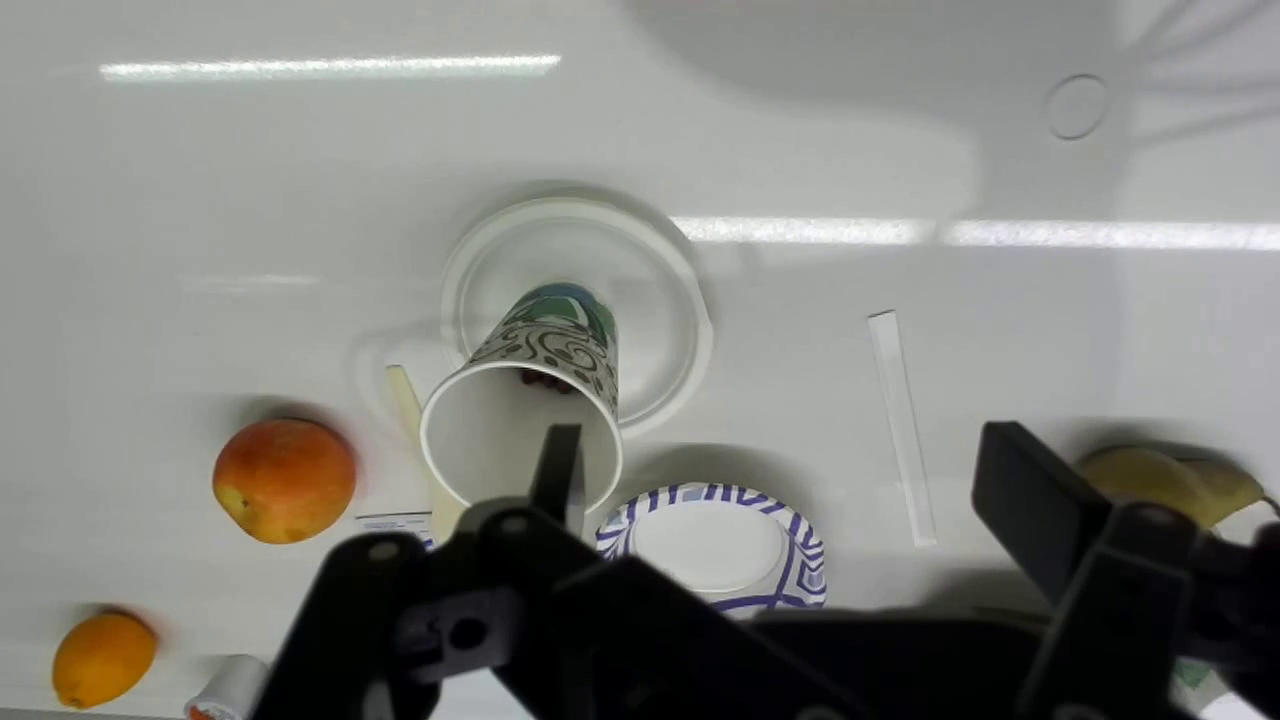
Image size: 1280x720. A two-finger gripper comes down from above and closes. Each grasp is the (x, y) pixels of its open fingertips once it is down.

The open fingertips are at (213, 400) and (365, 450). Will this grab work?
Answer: No

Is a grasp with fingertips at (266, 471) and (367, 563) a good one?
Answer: No

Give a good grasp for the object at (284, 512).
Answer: [[212, 462], [355, 499]]

